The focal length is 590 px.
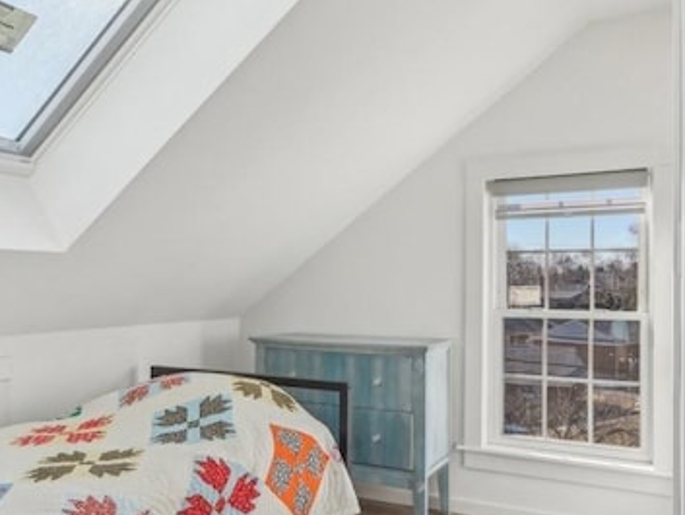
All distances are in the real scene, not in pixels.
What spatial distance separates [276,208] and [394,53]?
90 cm

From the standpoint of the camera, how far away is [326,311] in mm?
3391

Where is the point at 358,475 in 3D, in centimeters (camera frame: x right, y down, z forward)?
(8, 105, 279)

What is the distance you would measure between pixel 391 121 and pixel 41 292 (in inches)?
61.4

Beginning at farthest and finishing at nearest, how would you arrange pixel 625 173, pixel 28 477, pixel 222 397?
pixel 625 173 → pixel 222 397 → pixel 28 477

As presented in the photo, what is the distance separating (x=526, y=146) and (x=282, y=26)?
154 centimetres

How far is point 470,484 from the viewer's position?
115 inches

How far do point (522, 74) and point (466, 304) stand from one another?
3.81 feet

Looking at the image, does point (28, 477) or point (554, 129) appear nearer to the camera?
point (28, 477)

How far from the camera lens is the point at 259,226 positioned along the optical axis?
281cm

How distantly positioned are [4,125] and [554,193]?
7.51ft

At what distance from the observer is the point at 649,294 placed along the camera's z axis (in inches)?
103

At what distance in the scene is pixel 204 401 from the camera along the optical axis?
217 cm

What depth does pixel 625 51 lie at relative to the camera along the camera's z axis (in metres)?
2.68

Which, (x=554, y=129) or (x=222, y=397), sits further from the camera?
(x=554, y=129)

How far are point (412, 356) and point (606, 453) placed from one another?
1.04 metres

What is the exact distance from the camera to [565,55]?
2.81 m

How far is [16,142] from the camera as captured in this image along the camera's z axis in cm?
209

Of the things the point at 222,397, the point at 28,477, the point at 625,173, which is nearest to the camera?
the point at 28,477

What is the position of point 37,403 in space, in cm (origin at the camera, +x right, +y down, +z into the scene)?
(-124, 60, 250)

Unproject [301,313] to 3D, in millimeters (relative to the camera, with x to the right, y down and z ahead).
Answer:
(-229, 335, 3472)

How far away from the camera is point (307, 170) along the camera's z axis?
103 inches

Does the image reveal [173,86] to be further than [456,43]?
No
